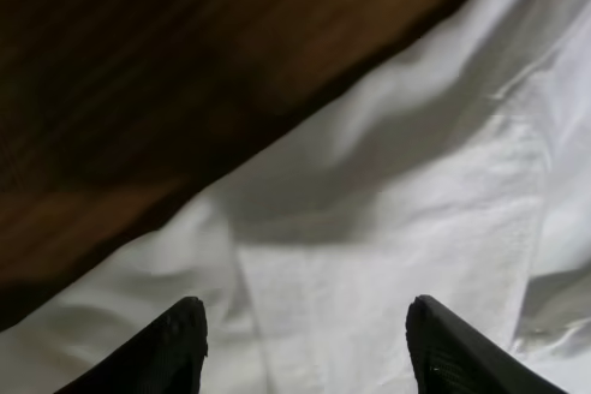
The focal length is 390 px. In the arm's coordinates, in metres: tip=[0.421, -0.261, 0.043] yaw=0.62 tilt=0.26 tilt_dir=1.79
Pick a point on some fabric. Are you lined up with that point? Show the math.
Fabric: pixel (479, 179)
Going straight down, the gripper lands at: (293, 257)
Gap right in the image ~ 0.065 m
Gap up in the image ~ 0.025 m
Image right, in the arm's axes = (cos(yaw), sin(yaw)) = (cos(0.62), sin(0.62)) = (0.814, 0.581)
Image up, in the arm's axes = (-sin(yaw), cos(yaw)) = (-0.581, 0.814)
Move = gap right * image right + gap up * image up = 0.065 * (0.814, 0.581) + 0.025 * (-0.581, 0.814) = (0.038, 0.058) m
Goal = tip + move = (0.421, -0.261) + (0.038, 0.058) = (0.459, -0.203) m
Distance to move = sqrt(0.038**2 + 0.058**2) = 0.069 m
Lined up (within 0.02 m)? 0.069 >= 0.02, so no
